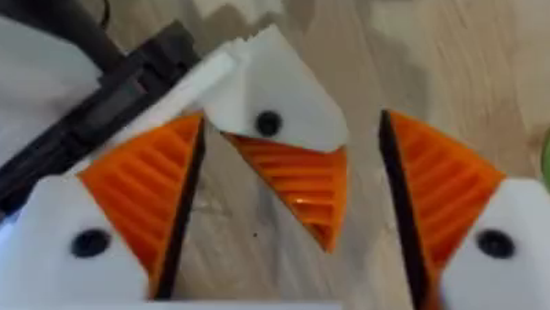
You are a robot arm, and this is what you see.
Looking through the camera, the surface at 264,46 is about 18.4 centimetres away.
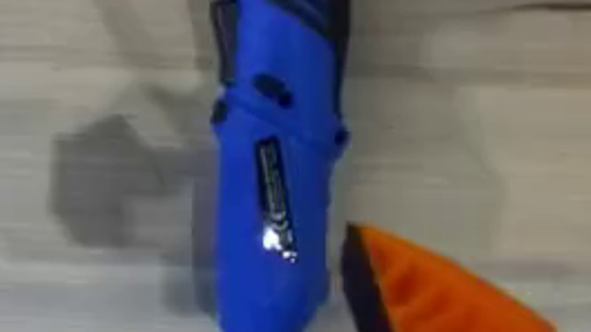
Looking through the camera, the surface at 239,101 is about 32.2 centimetres away.
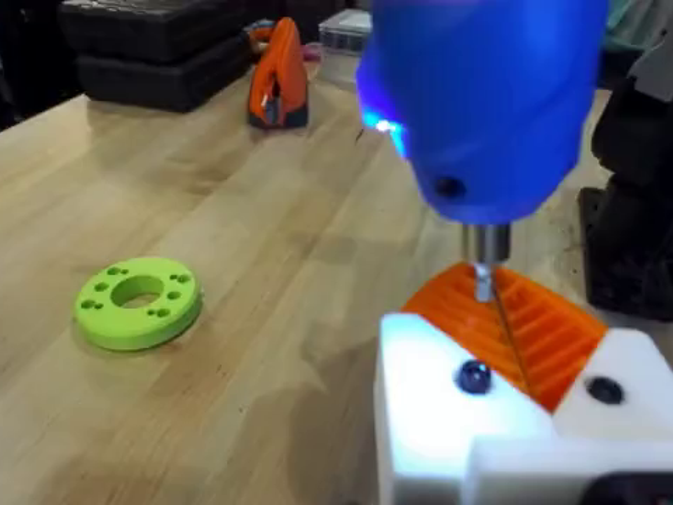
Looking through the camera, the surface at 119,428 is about 32.3 centimetres away.
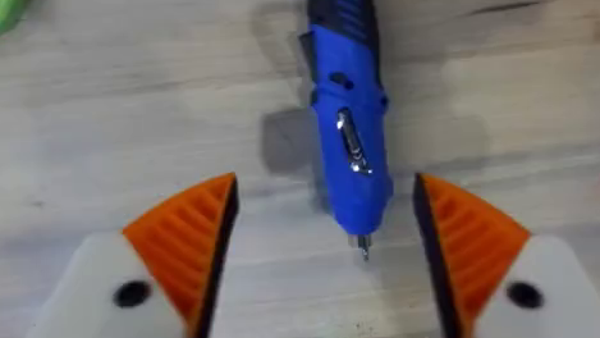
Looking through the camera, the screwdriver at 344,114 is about 31.8 centimetres away.
